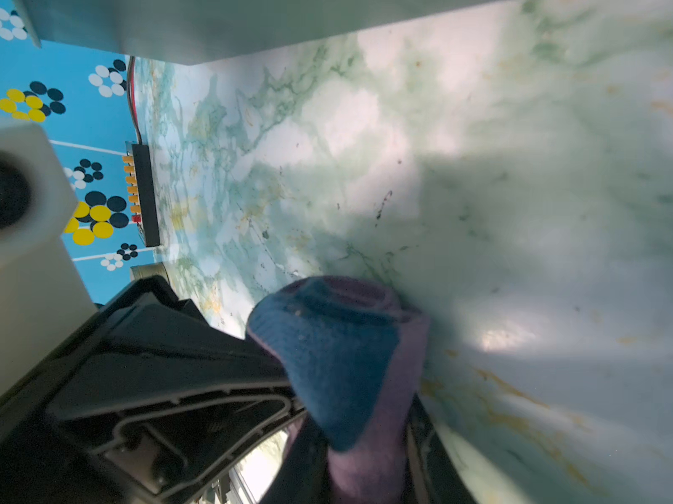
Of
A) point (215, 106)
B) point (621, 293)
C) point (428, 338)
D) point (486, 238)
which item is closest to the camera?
point (621, 293)

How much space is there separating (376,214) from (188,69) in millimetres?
238

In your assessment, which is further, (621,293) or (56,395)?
(56,395)

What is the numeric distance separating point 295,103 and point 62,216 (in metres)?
0.094

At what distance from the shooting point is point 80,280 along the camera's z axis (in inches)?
4.91

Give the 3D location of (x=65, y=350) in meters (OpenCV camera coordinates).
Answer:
(-0.104, 0.035, 0.120)

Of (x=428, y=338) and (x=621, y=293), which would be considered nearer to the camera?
(x=621, y=293)

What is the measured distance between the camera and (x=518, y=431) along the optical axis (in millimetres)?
76

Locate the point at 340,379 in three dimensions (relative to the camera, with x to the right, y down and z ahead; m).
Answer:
(0.001, 0.030, 0.072)

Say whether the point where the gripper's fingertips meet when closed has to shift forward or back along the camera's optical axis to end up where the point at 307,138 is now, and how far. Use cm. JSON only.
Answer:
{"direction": "forward", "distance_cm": 3.7}

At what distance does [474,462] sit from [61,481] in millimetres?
128

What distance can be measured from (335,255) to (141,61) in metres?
0.428

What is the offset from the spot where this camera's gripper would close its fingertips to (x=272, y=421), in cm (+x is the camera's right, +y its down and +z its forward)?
(-3.2, 1.1, 1.5)

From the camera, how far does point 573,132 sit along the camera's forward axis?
0.184 ft

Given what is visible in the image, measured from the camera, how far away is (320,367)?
2.91 inches

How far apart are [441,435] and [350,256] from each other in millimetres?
70

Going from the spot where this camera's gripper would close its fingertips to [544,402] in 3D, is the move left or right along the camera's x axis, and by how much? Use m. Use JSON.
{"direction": "right", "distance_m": 0.046}

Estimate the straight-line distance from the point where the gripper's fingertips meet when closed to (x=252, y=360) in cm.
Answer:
4.0

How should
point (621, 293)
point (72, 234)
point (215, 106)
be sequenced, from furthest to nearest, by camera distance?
1. point (72, 234)
2. point (215, 106)
3. point (621, 293)

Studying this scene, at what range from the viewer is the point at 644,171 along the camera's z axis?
0.159ft

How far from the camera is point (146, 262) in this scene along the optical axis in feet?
2.045

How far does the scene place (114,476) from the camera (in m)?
0.105

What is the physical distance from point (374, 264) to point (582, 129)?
7.2cm

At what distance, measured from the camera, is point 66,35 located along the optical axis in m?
0.166

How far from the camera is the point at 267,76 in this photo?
5.94 inches

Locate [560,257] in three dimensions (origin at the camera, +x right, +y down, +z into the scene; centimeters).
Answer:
(5.3, 0.1, 6.2)

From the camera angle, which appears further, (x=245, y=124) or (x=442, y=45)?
(x=245, y=124)
